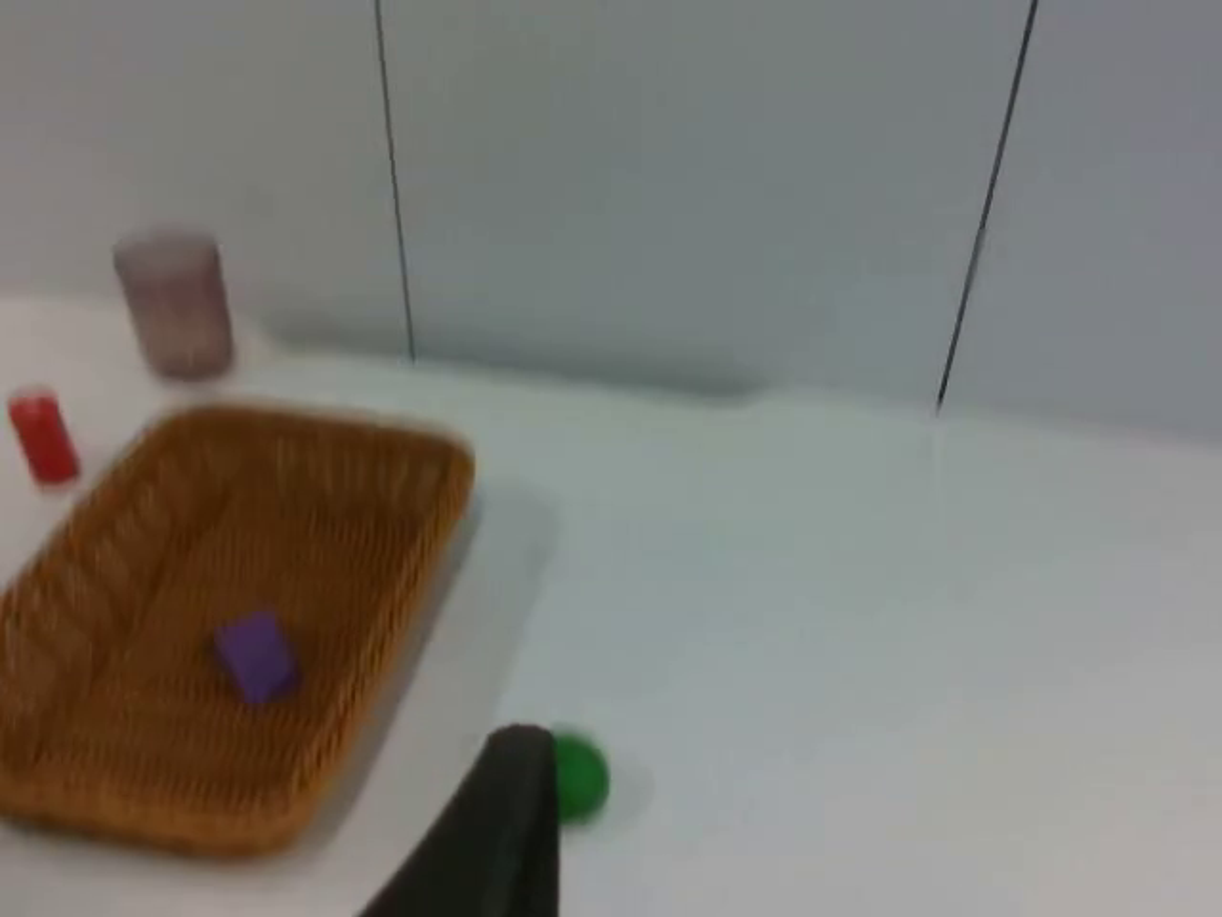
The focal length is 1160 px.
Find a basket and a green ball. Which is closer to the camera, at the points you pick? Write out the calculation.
Basket: at (401, 574), depth: about 59.1 cm
Green ball: at (577, 776), depth: about 52.3 cm
Depths: 52.3 < 59.1
Closer: green ball
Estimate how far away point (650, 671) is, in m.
0.623
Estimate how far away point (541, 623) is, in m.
0.651
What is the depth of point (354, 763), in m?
0.566
